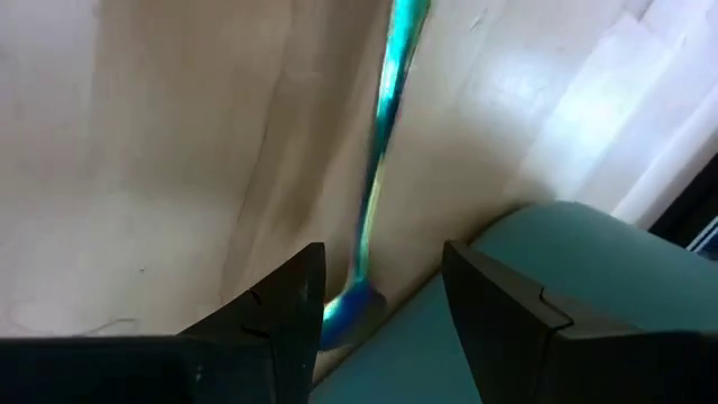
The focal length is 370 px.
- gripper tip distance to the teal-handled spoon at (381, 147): 3.5 centimeters
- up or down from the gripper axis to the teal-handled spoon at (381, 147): up
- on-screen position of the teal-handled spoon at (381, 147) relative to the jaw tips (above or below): above
